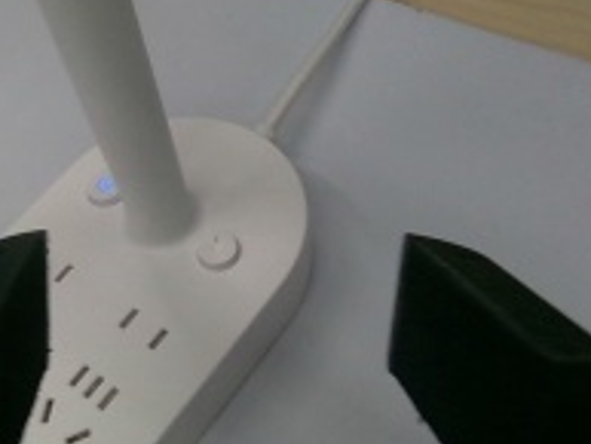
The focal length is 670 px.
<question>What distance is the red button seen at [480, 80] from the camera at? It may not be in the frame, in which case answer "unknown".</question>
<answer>unknown</answer>
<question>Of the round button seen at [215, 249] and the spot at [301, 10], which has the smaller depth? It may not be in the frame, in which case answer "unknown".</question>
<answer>The round button seen at [215, 249]</answer>
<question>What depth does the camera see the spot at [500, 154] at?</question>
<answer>281 mm</answer>
